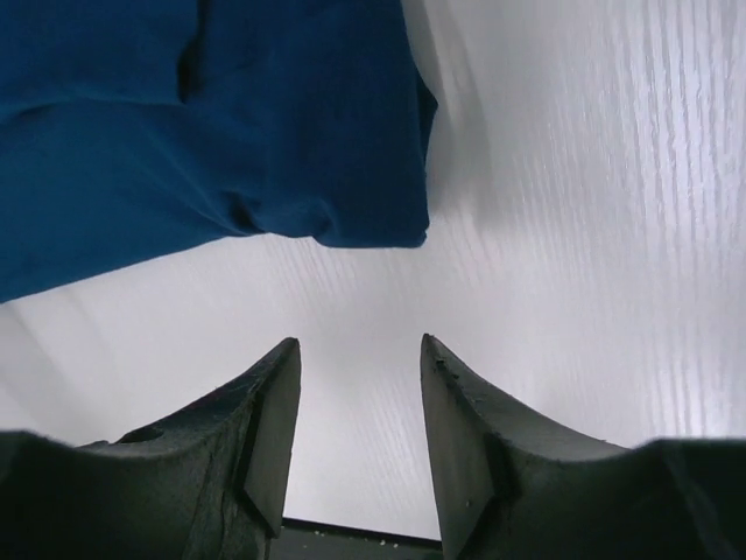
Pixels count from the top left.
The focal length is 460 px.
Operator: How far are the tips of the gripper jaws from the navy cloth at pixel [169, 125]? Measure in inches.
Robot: 5.0
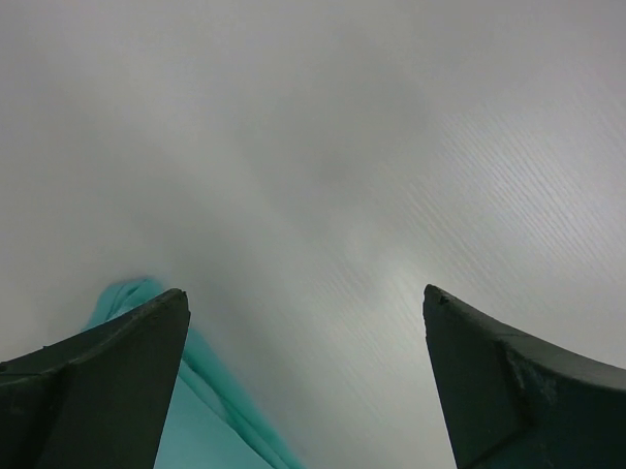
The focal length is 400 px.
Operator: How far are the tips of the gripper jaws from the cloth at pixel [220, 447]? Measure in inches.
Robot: 6.8
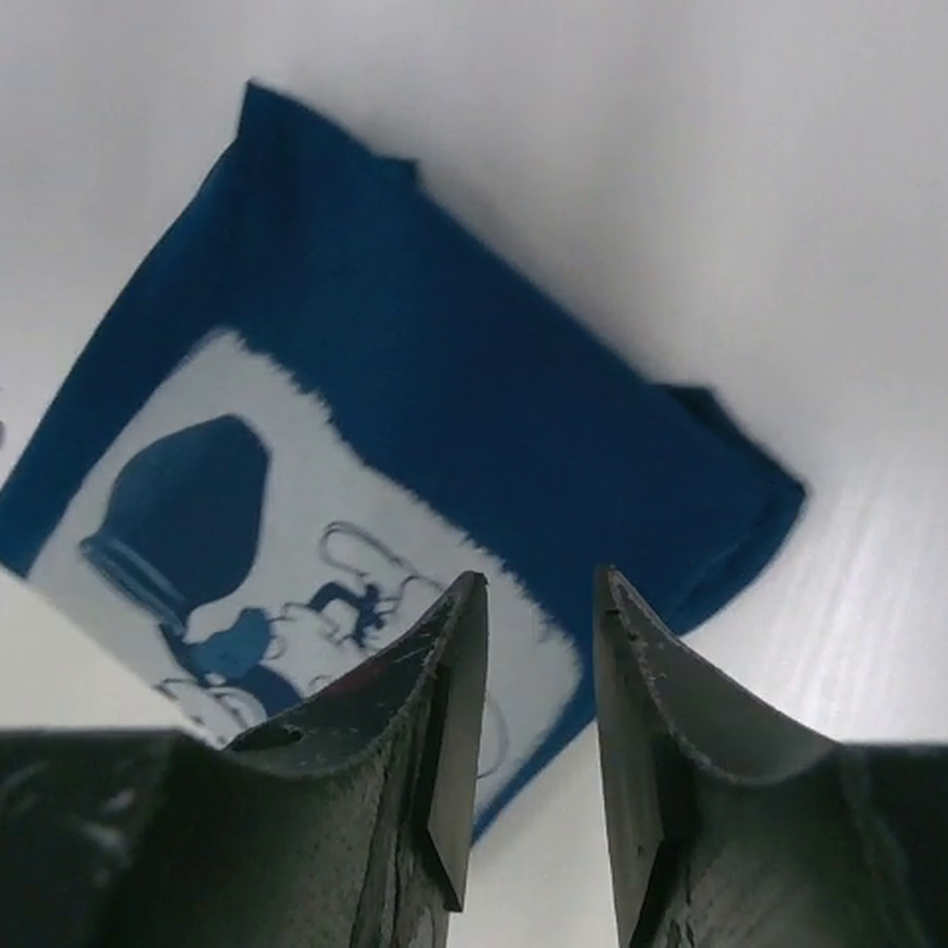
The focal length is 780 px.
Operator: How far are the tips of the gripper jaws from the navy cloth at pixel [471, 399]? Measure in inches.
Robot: 5.1
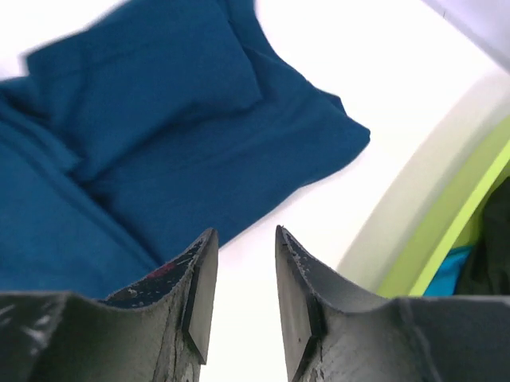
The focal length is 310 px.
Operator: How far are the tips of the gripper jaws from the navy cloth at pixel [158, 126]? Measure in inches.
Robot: 5.7
